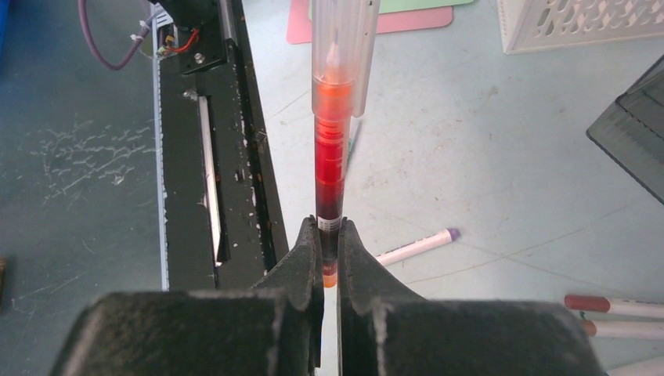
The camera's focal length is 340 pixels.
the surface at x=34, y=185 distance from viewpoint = 48.2 centimeters
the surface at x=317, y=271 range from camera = 9.3 centimeters
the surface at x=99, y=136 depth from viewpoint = 48.3 centimeters
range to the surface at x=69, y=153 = 48.6 centimeters
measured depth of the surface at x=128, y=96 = 49.5 centimeters
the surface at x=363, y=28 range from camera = 7.4 centimeters
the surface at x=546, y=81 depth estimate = 36.5 centimeters
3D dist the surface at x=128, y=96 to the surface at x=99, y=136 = 7.2 centimeters
